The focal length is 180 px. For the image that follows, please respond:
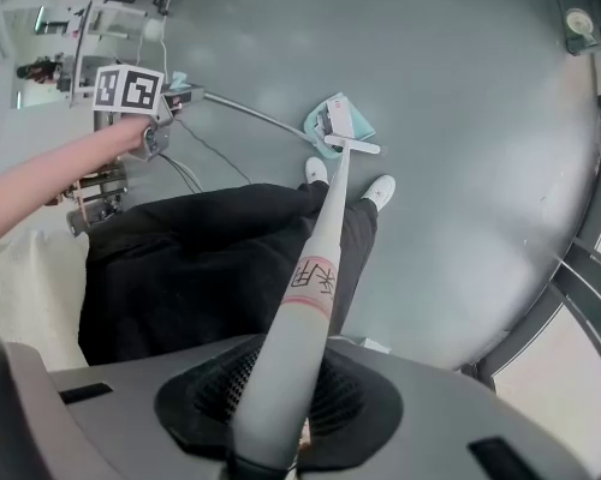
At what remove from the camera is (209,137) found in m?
1.121

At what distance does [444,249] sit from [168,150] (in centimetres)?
221.2

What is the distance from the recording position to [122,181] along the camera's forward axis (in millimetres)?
1637

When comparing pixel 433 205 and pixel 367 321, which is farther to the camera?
pixel 367 321

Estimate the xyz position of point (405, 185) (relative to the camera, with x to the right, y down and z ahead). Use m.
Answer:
(0.475, -0.245, 0.754)

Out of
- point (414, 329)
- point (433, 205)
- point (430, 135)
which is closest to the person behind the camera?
point (430, 135)

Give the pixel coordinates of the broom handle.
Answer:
(308,291)

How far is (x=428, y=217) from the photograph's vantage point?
29.71 inches

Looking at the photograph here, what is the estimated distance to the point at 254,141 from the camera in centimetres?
99.1

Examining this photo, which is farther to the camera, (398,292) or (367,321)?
(367,321)

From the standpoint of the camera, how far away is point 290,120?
863 millimetres

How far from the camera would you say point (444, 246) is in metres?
0.760

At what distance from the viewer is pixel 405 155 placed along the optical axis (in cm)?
70.8

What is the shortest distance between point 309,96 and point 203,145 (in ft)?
2.847

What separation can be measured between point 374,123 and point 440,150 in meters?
0.308

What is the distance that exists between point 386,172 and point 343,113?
0.324m

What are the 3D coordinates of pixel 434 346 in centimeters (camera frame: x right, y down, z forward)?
(87.5, 66.8, 93.4)

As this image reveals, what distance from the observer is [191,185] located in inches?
51.18
